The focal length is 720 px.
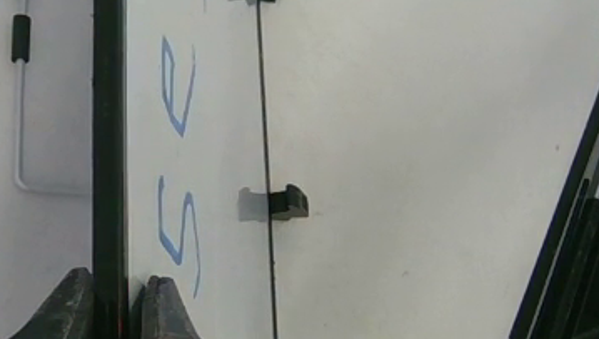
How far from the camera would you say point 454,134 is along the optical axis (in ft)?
1.830

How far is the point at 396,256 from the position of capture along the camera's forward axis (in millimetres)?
498

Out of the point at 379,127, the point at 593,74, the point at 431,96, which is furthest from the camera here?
the point at 593,74

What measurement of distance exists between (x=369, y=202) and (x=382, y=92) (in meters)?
0.083

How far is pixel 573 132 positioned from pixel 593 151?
2.3 centimetres

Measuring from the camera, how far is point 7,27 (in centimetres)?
38.7

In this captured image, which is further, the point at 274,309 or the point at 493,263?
the point at 493,263

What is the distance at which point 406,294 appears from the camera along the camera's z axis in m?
0.494

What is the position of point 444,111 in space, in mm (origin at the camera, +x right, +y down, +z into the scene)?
(101, -41, 559)

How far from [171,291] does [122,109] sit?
1.35 inches

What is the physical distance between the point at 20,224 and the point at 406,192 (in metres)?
0.266

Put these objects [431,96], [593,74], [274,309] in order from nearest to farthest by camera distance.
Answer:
1. [274,309]
2. [431,96]
3. [593,74]

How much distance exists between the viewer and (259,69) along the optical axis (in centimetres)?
47.6

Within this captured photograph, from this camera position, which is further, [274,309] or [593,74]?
[593,74]

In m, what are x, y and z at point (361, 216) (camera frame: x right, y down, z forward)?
(0.038, 0.031, 0.491)

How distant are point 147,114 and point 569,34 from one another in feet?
1.909

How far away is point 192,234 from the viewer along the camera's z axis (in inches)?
7.49

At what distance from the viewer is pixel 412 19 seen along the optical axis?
0.567 m

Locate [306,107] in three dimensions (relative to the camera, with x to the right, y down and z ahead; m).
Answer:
(0.002, -0.040, 0.490)

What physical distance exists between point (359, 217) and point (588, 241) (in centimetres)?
20.7

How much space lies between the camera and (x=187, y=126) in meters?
0.194

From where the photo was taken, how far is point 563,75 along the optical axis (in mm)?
643
